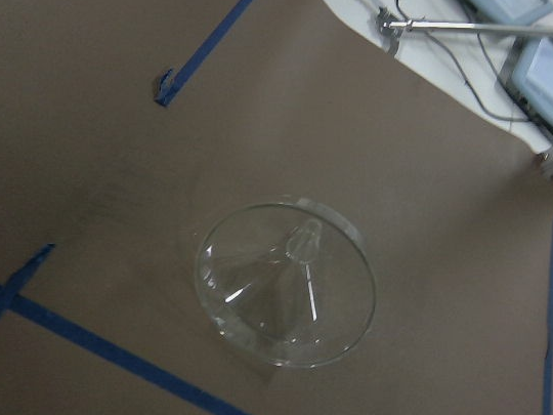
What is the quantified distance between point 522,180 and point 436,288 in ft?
0.635

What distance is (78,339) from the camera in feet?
0.923

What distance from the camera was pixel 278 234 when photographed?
36.4 cm

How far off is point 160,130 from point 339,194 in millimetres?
155

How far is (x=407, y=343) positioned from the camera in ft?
1.207

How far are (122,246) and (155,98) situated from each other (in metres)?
0.124

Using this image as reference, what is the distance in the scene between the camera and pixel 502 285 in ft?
1.421

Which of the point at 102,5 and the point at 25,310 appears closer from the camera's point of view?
the point at 25,310

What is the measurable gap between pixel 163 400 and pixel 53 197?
145 mm

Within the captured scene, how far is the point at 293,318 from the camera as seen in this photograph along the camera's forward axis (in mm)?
339

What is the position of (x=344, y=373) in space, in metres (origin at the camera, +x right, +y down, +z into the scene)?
(0.048, 0.117, 0.337)

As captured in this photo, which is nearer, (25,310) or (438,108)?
(25,310)

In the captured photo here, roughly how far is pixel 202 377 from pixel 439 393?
183 mm

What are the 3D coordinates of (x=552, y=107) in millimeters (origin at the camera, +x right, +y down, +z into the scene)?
(438, -159, 743)

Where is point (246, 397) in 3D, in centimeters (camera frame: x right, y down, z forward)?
(-1.9, 12.0, 30.5)

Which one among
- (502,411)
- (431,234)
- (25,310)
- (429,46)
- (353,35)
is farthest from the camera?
(429,46)

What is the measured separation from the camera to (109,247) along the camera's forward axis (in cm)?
31.0

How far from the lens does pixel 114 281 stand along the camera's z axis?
30.3cm

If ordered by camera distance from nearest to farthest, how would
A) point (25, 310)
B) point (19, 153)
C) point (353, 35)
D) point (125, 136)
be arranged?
point (25, 310), point (19, 153), point (125, 136), point (353, 35)

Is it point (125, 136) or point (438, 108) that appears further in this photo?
point (438, 108)

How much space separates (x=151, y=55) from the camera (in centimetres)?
38.7

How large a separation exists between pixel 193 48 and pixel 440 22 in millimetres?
476

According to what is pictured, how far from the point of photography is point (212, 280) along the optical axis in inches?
12.91
